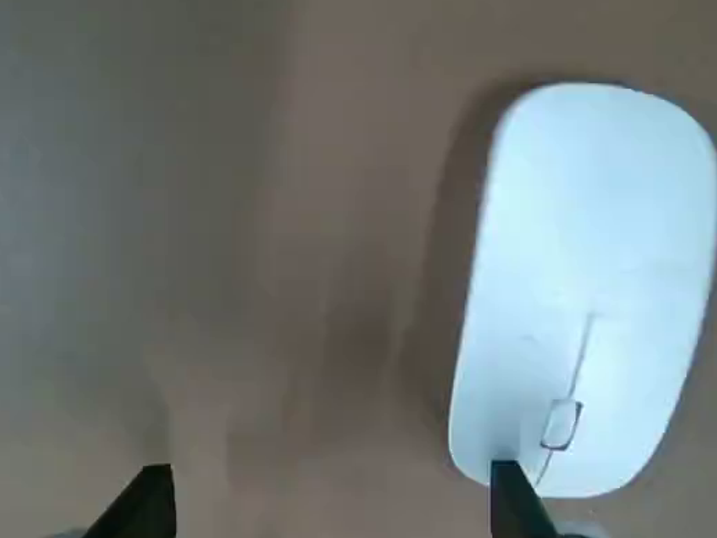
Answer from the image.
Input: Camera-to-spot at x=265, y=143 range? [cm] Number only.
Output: 14.9
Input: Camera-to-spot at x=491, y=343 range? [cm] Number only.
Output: 14.3
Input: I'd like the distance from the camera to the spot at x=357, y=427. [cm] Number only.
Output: 15.8
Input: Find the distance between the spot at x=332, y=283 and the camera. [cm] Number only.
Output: 15.3
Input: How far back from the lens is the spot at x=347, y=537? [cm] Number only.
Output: 16.2
